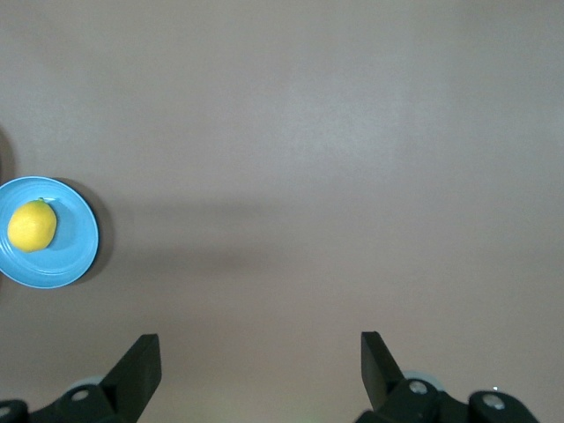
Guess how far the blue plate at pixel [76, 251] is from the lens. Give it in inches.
Roughly 23.8 inches from the viewpoint.

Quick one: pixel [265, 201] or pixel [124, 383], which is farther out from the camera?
I think pixel [265, 201].

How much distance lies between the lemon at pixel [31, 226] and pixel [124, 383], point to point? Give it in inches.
Around 22.0 inches, point to point.

